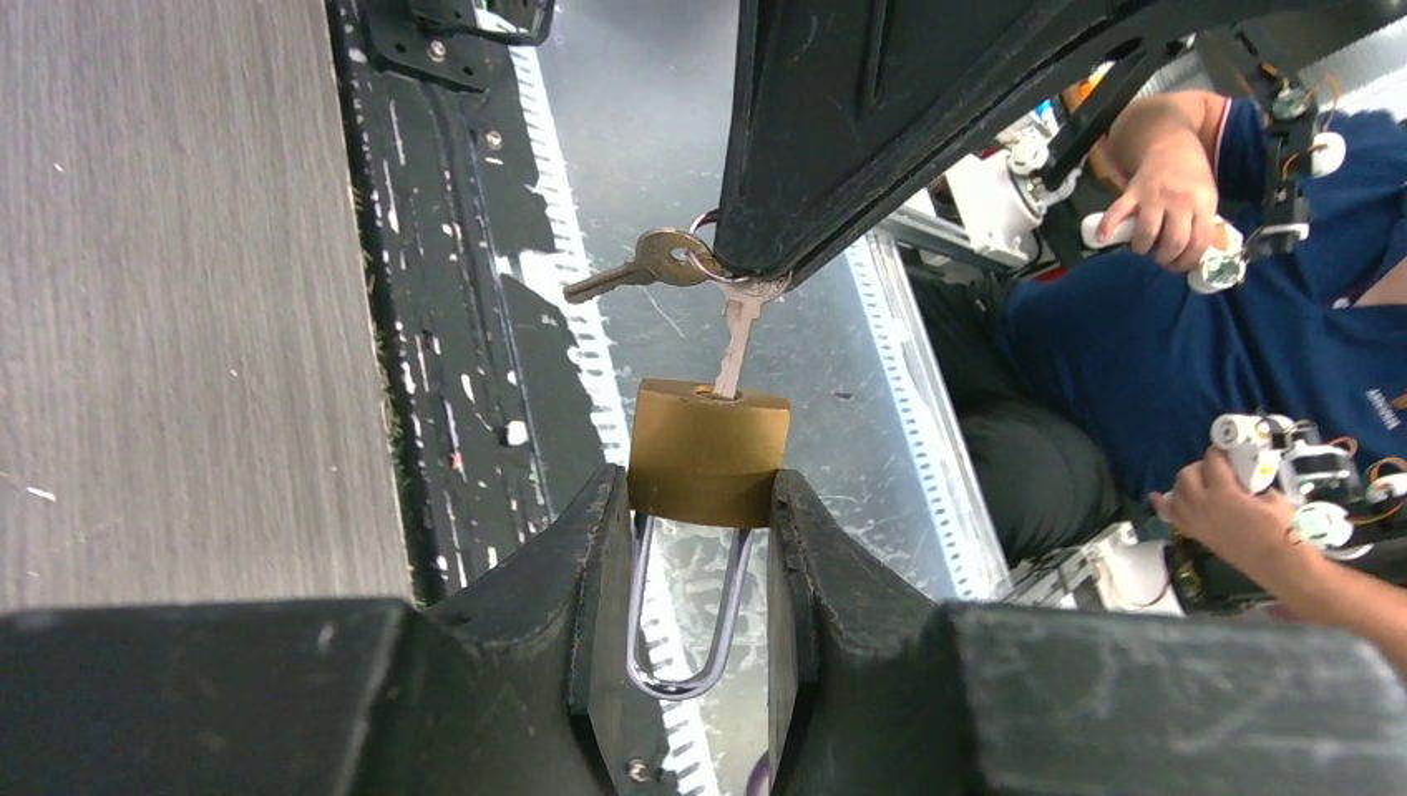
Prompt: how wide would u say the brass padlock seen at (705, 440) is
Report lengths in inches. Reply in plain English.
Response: The span of the brass padlock seen at (705, 440) from edge to edge is 1.2 in.

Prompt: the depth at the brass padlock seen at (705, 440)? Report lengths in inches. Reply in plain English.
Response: The range from the camera to the brass padlock seen at (705, 440) is 5.4 in.

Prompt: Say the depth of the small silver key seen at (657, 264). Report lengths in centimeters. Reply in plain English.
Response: The depth of the small silver key seen at (657, 264) is 13.4 cm.

